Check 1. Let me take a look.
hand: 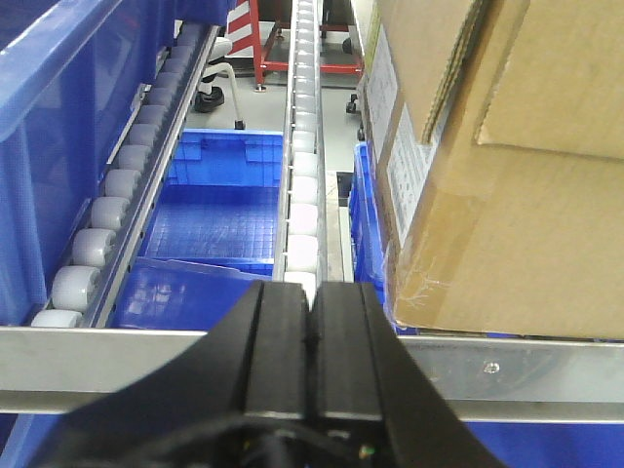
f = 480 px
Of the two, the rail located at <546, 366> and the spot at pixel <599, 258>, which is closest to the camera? The spot at pixel <599, 258>.
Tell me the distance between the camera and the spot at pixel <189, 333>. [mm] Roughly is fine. Roughly 294 mm.
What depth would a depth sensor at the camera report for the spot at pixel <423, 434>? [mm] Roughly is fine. Roughly 65 mm.
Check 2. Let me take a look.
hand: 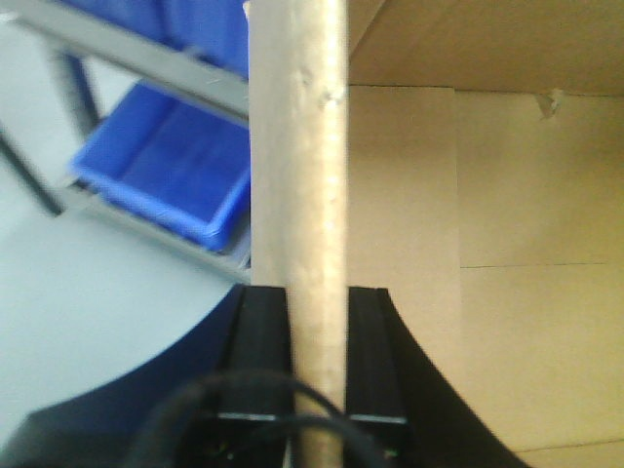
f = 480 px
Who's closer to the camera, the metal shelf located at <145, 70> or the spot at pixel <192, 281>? The metal shelf located at <145, 70>.
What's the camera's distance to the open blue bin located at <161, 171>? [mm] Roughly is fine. Roughly 1226 mm.
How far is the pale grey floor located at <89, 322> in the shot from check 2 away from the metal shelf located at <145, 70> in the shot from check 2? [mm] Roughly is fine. Roughly 769 mm.
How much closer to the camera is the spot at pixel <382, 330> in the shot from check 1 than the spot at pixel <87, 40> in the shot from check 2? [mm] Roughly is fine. 637 mm.
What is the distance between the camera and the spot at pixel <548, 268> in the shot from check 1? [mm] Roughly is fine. Roughly 251 mm.
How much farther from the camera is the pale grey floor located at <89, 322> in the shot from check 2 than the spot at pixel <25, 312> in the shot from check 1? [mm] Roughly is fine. 937 mm.
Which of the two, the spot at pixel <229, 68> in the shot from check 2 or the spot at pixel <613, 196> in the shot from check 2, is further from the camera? The spot at pixel <229, 68> in the shot from check 2.
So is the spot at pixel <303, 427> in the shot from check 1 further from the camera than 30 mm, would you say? Yes.
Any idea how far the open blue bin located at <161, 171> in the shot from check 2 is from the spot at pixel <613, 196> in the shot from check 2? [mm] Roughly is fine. Roughly 1047 mm.
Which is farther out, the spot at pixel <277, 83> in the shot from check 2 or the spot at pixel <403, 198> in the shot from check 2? The spot at pixel <403, 198> in the shot from check 2.
